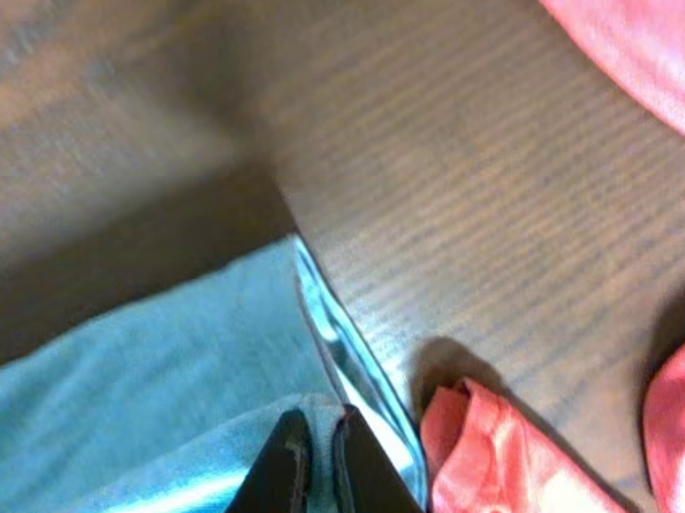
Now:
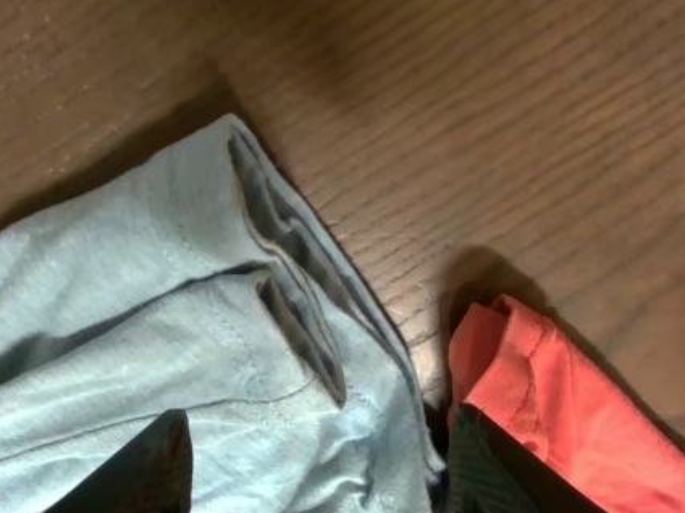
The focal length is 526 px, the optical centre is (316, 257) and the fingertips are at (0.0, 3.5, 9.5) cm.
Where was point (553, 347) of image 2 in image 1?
[509, 423]
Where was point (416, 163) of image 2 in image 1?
[387, 268]
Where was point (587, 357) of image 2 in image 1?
[538, 430]
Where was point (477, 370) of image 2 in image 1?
[446, 447]
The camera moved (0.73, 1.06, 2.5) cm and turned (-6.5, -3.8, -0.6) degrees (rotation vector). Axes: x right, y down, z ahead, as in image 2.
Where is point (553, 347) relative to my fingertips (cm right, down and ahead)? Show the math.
In image 1: (509, 423)
Lens distortion: small
With the camera's turn undone = (509, 423) rotated by (6.5, 3.8, 0.6) degrees = (542, 365)
Parallax in y = 365 - 347 = 18 px
Pixels from centre = 365 - 257 = 108 px
Depth = (focal length * move down - pixels from centre * move ahead) / parallax = (526 * 1.06 - 108 * 2.5) / 18 = (557.56 - 270) / 18 = 287.56 / 18 = 16.0 cm
Right of the camera = (x - centre x) * depth / focal length = (553 - 316) * 16.0 / 526 = 7.2 cm
Down from the camera = (y - centre y) * depth / focal length = (347 - 257) * 16.0 / 526 = 2.7 cm
Offset = (right, down, depth) - fingertips = (7.2, 2.7, 16.0) - (0.0, 3.5, 9.5) = (7.2, -0.8, 6.5) cm
Is that point where the fingertips would close? no
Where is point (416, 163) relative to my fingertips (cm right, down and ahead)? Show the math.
In image 1: (387, 268)
Lens distortion: small
With the camera's turn undone = (387, 268) rotated by (6.5, 3.8, 0.6) degrees = (423, 209)
Parallax in y = 209 - 163 = 46 px
Pixels from centre = 209 - 257 = -48 px
Depth = (focal length * move down - pixels from centre * move ahead) / parallax = (526 * 1.06 - (-48) * 2.5) / 46 = (557.56 - (-120)) / 46 = 677.56 / 46 = 14.7 cm
Right of the camera = (x - centre x) * depth / focal length = (416 - 316) * 14.7 / 526 = 2.8 cm
Down from the camera = (y - centre y) * depth / focal length = (163 - 257) * 14.7 / 526 = -2.6 cm
Offset = (right, down, depth) - fingertips = (2.8, -2.6, 14.7) - (0.0, 3.5, 9.5) = (2.8, -6.1, 5.2) cm
Is that point where the fingertips would close? no
